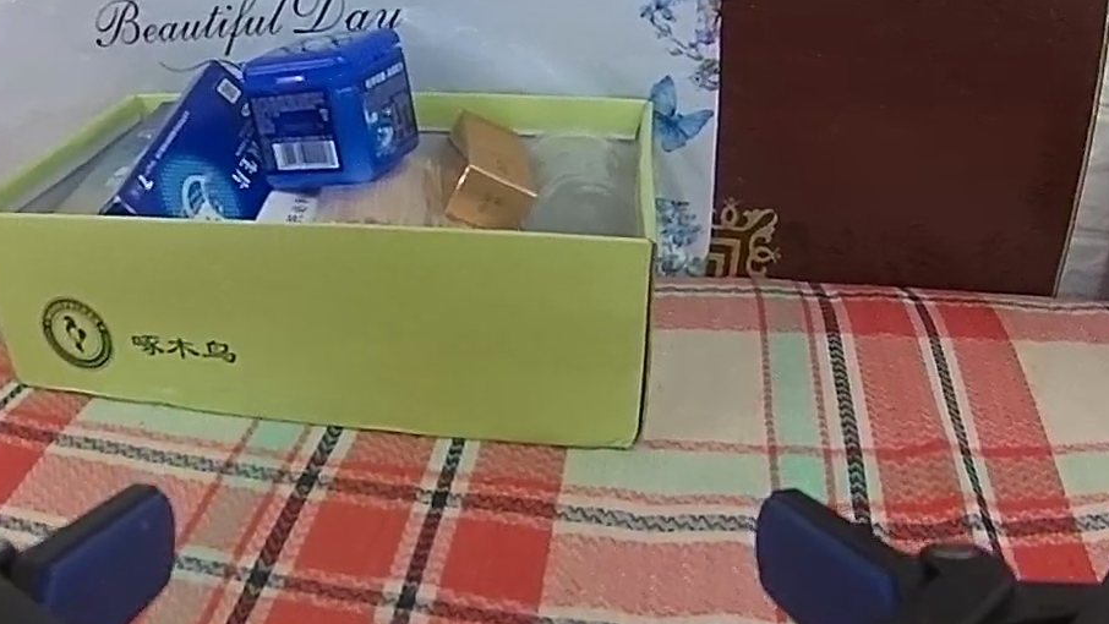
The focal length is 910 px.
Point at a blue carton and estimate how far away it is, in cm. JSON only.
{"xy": [333, 111], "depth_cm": 35.9}
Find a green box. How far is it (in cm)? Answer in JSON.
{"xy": [381, 327], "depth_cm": 32.4}
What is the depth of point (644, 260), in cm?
29.3
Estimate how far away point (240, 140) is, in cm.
38.3
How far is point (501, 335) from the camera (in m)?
0.316
